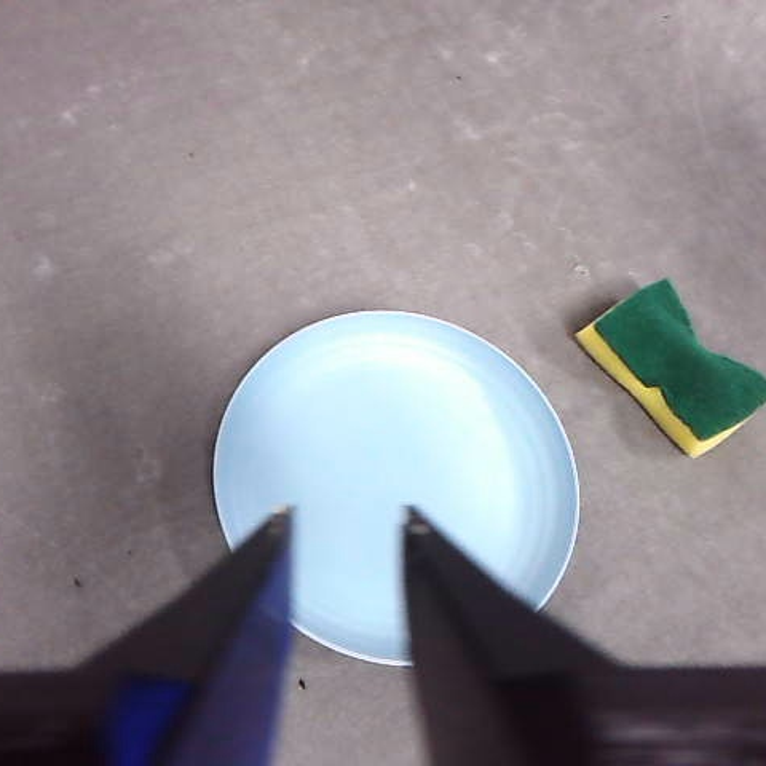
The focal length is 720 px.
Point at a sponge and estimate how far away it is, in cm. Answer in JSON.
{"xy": [698, 391], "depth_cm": 43.7}
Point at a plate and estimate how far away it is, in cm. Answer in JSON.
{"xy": [375, 414], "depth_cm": 43.5}
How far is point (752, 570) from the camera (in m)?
0.427
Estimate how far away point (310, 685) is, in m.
0.366
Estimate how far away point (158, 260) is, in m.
0.469
